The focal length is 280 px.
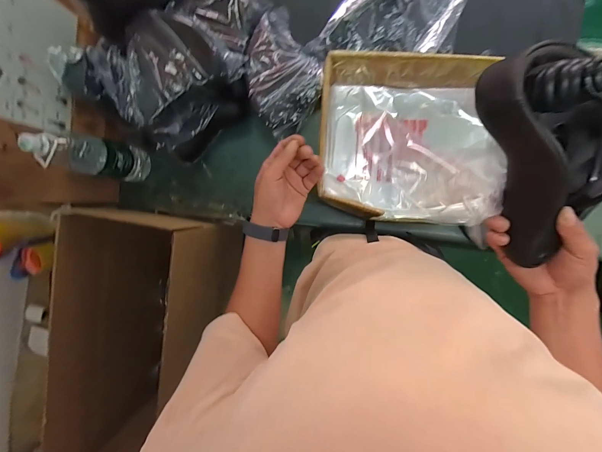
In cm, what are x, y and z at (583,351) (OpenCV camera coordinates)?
(35.4, 15.7, 34.7)

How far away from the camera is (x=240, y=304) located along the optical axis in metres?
0.43

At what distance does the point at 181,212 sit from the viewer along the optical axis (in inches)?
34.98

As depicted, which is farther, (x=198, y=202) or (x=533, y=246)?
(x=198, y=202)

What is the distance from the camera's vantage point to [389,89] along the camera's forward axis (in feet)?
2.24

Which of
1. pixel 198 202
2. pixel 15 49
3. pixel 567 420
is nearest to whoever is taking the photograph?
pixel 567 420

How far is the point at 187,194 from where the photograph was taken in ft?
2.77

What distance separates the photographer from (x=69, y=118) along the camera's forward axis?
68.0 cm

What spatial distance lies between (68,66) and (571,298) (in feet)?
3.35

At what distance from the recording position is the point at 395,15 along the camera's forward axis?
2.131ft

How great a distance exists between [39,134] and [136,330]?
2.578 feet

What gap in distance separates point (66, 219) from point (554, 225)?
3.092 ft

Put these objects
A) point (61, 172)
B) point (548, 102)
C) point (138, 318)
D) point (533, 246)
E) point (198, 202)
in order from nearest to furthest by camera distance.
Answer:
1. point (548, 102)
2. point (533, 246)
3. point (61, 172)
4. point (198, 202)
5. point (138, 318)

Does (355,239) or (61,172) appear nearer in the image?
(355,239)

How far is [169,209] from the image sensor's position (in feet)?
2.92

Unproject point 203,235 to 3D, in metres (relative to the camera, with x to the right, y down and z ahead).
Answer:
(-0.275, 0.027, 0.783)

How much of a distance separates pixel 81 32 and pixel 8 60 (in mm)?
213

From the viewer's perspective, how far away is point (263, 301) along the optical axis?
0.44m

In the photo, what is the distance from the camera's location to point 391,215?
2.287 ft

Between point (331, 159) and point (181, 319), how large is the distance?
1.852ft

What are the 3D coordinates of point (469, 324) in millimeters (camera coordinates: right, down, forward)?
(165, 96, 271)

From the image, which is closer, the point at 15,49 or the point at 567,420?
the point at 567,420

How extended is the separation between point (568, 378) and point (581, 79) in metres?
0.27
